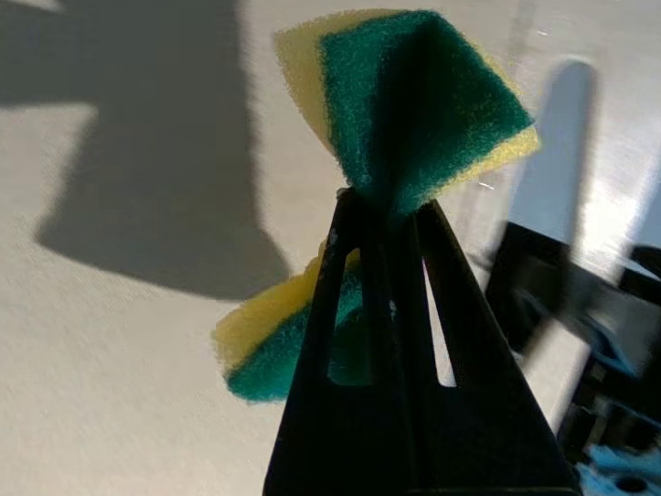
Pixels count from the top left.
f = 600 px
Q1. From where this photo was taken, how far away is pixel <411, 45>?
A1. 11.7cm.

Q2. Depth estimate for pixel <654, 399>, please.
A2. 21.8cm.

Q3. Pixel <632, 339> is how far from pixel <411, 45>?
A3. 14.9cm.

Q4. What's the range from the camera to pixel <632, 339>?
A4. 21.0cm.

